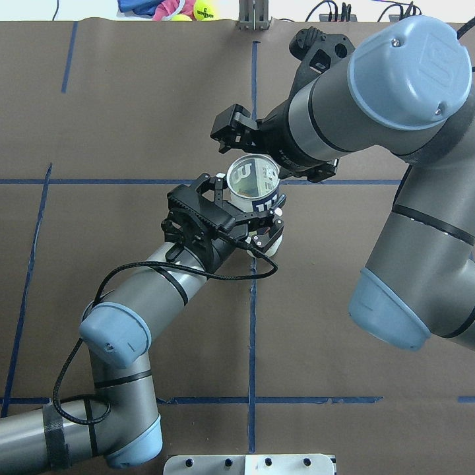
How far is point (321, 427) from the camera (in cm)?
74.0
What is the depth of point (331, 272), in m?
0.83
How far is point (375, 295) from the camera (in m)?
0.39
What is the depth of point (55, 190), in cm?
88.8
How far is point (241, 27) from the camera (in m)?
1.02
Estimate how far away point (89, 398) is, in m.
0.59
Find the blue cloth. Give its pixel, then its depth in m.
(144, 8), 1.171 m
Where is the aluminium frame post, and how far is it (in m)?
(253, 14), 0.992 m
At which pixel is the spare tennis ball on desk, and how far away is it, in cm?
(202, 10), 112.6 cm
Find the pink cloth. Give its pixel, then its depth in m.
(167, 8), 1.163 m
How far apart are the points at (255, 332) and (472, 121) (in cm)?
53.8
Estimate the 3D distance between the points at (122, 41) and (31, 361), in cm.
69.1
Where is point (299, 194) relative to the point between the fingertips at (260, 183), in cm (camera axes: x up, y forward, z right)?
0.1, 19.3, 7.4
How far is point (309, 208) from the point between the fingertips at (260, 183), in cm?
20.8
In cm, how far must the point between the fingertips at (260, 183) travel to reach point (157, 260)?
21.5
